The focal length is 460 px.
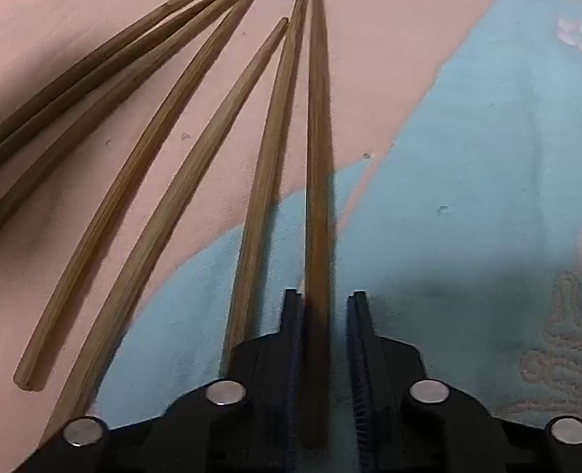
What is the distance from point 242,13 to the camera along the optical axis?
229mm

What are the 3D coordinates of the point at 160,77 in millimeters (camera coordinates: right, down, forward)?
(-61, -72, 200)

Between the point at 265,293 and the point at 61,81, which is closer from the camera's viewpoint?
the point at 265,293

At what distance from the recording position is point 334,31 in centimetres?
21.4

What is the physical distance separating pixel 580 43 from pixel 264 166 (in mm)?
195

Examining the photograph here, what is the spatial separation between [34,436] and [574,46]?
0.973 ft

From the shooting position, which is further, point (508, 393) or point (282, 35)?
point (282, 35)

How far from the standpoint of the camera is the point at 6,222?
6.20 inches

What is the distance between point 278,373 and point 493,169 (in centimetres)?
11.5

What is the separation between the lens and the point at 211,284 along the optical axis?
0.459ft

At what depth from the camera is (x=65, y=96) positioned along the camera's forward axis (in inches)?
7.68

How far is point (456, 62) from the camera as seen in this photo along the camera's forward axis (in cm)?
19.6

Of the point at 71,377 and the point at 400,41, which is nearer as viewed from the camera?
the point at 71,377

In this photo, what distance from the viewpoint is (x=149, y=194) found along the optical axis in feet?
0.527

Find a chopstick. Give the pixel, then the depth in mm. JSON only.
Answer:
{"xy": [317, 168], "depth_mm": 161}

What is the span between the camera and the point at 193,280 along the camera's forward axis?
0.463 ft

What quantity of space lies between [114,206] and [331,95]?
98 mm

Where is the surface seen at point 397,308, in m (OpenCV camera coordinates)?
(0.030, 0.021, 0.131)
